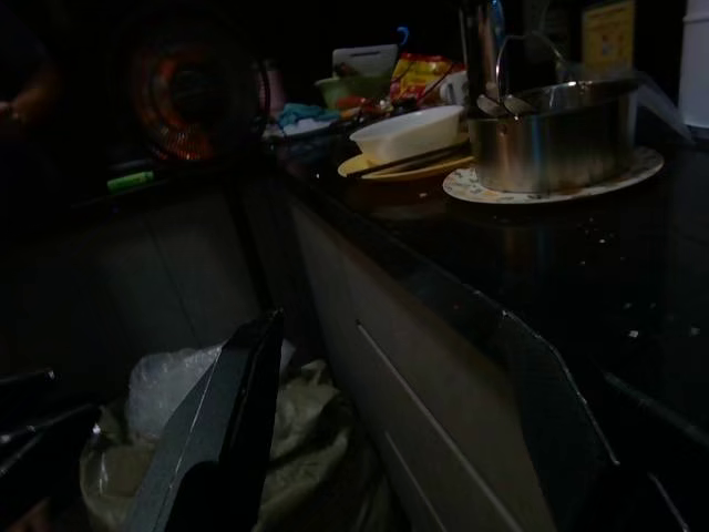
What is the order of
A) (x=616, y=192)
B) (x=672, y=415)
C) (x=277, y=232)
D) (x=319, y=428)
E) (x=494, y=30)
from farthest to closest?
1. (x=277, y=232)
2. (x=319, y=428)
3. (x=494, y=30)
4. (x=616, y=192)
5. (x=672, y=415)

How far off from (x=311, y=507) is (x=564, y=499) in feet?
2.608

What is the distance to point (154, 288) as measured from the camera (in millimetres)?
1074

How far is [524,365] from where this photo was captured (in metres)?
0.095

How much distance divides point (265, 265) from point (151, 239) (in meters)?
0.272

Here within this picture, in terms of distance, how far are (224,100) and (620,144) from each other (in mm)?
761

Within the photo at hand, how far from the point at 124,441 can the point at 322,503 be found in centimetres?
39.3

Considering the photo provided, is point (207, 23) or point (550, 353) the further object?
point (207, 23)

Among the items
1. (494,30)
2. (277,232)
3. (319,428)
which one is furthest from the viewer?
(277,232)

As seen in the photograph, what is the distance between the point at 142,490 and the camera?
62 millimetres

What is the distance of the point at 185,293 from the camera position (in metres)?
1.104

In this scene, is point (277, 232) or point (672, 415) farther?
point (277, 232)

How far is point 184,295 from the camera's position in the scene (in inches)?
43.44

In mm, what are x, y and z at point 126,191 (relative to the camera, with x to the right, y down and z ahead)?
(-497, -144, 983)

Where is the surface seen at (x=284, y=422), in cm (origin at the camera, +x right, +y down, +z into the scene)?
(-12.9, 30.2, 82.2)

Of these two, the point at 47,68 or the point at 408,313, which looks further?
the point at 47,68

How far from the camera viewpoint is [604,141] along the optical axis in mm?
351

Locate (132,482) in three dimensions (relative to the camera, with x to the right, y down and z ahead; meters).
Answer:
(-0.385, 0.391, 0.777)

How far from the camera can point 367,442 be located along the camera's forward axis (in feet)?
3.002

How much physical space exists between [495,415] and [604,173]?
8.22 inches

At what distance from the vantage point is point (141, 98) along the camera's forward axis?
88.2 cm

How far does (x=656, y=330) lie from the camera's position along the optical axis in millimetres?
195

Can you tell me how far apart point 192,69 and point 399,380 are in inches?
27.91
